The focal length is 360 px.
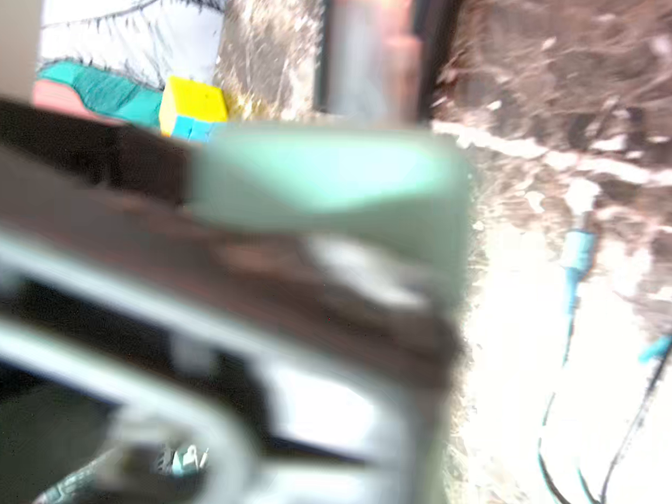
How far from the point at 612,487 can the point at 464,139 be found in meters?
0.155

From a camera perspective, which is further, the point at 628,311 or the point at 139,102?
the point at 139,102

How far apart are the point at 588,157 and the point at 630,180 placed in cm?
1.8

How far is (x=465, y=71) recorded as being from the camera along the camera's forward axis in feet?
0.580

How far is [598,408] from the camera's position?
12.8cm

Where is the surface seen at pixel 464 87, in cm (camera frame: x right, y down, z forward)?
(6.6, -7.8, 17.7)

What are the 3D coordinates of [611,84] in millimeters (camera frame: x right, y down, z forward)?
(105, -59, 122)

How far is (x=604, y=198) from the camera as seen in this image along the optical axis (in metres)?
0.125

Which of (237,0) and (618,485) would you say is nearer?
(618,485)

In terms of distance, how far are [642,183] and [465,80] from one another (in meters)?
0.096

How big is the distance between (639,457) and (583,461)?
0.85 inches

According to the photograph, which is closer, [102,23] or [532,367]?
[532,367]

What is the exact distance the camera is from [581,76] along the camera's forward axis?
5.15 inches

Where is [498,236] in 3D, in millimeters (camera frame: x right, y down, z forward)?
(78, -7, 164)

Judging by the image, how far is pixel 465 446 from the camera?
18.3 centimetres

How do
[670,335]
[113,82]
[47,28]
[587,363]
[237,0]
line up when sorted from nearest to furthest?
[670,335]
[587,363]
[237,0]
[47,28]
[113,82]

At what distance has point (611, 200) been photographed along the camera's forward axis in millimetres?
123

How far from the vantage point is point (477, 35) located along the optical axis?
17.0 cm

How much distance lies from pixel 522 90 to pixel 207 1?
466 mm

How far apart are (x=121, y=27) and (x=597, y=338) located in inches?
22.00

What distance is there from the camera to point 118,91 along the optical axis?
1.663ft

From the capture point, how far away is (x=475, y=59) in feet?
0.562

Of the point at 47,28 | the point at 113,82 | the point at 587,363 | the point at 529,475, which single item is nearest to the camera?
the point at 587,363
